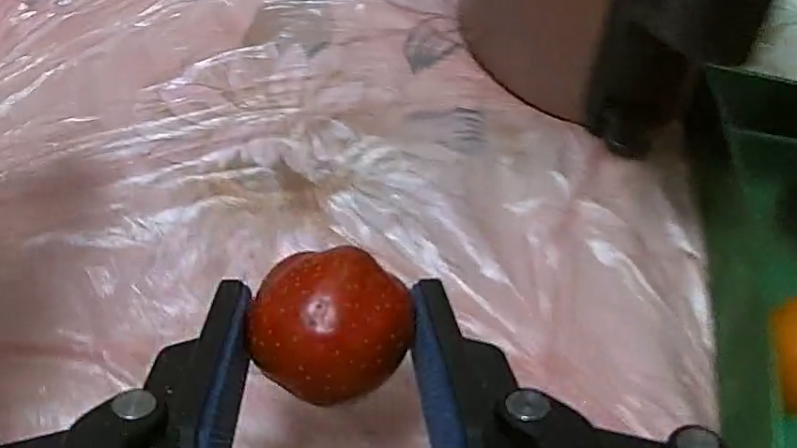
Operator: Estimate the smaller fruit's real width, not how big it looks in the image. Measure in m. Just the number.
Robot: 0.030
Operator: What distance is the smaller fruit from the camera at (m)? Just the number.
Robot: 0.096
